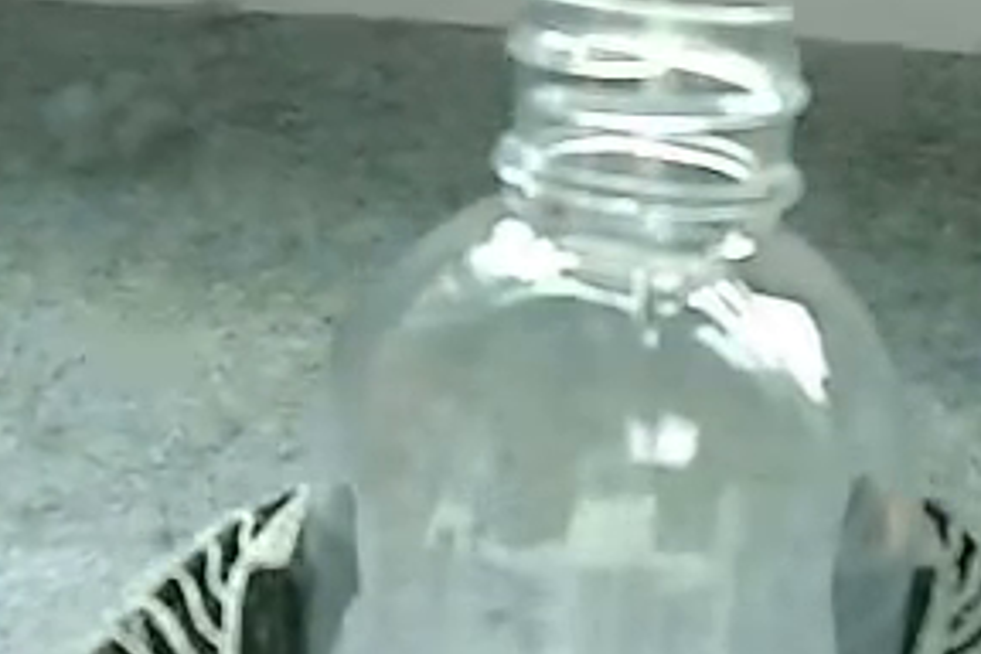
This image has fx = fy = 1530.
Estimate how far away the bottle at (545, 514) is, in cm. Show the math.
Real size ≈ 5.2 cm
Edges: (313, 500), (915, 537)
Size in the image = √((915 - 313)² + (537 - 500)²) = 603 px
Distance from the camera = focal length × real size / size in the image = 1530 × 5.2 / 603 = 13.2 cm
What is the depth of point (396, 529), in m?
0.129
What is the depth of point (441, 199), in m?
0.388
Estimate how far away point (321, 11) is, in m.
0.488
